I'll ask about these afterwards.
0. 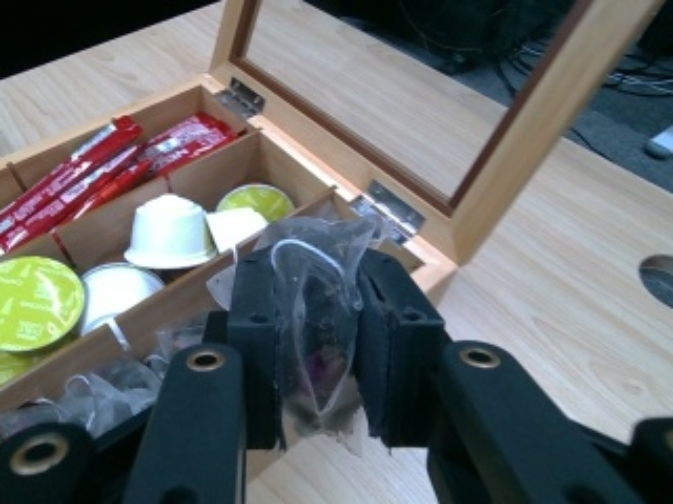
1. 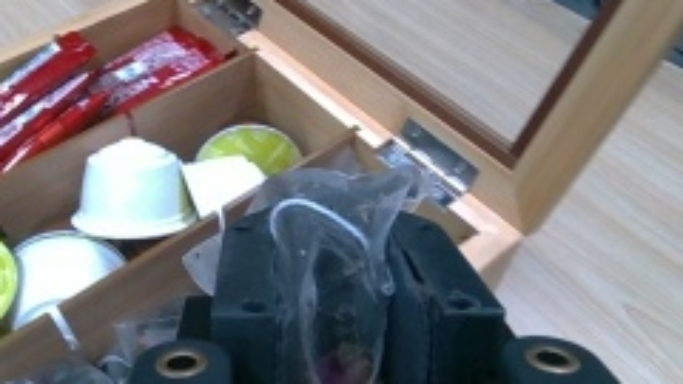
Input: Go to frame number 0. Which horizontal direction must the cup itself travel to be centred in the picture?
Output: Right
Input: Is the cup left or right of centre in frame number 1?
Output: Left
